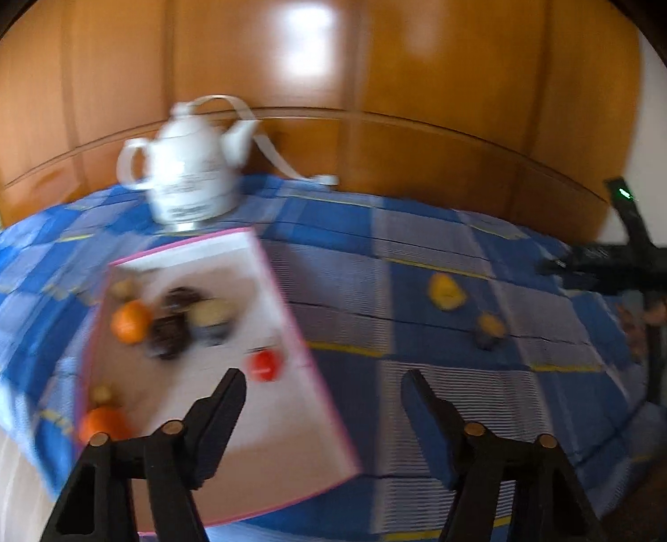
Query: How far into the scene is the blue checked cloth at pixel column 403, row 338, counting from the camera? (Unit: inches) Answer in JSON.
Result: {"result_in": 10.0}
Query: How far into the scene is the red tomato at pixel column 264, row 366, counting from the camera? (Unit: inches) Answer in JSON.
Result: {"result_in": 7.4}
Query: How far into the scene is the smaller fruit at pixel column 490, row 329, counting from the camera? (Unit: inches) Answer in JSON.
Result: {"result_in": 9.6}
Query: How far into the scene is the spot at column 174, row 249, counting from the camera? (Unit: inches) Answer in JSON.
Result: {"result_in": 11.6}
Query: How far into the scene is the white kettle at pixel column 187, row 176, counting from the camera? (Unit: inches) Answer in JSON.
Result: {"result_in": 13.1}
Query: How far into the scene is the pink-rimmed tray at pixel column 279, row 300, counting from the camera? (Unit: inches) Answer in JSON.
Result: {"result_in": 9.1}
